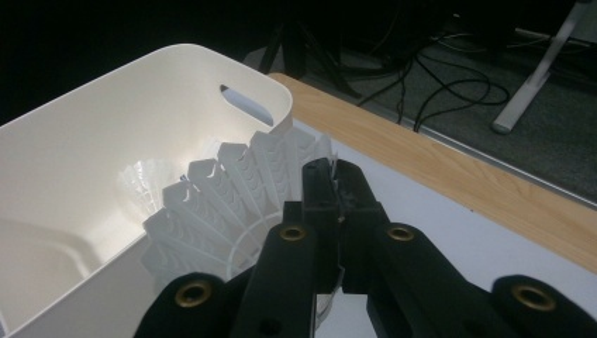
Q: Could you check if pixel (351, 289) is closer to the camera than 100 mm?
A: yep
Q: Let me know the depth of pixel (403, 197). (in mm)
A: Close to 353 mm.
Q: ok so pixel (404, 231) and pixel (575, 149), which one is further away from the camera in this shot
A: Pixel (575, 149), by depth.
